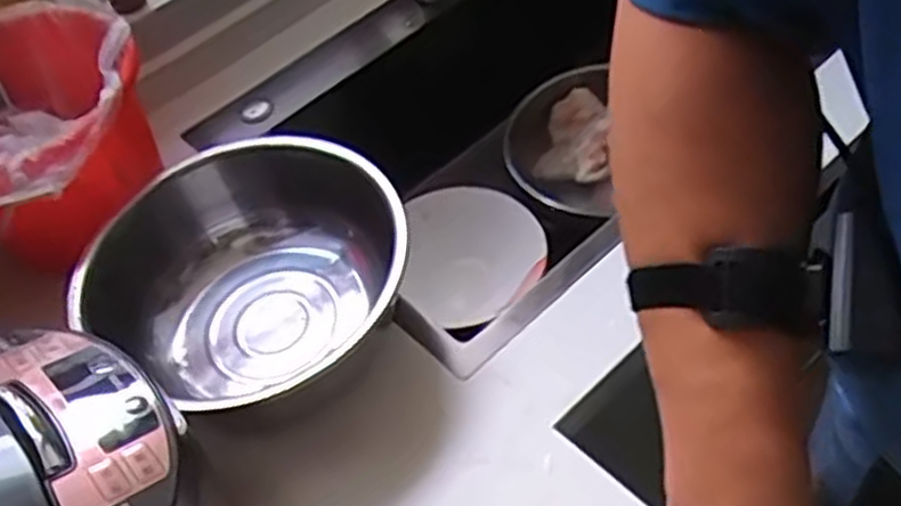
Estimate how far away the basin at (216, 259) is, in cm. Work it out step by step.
Opposite edges: (72, 273), (403, 273)
True span ≈ 27.2 cm
Apparent span = 403 - 72 = 331 px
Focal length ≈ 870 px
Depth = focal length · true span / apparent span = 870 · 27.2 / 331 = 71.5 cm
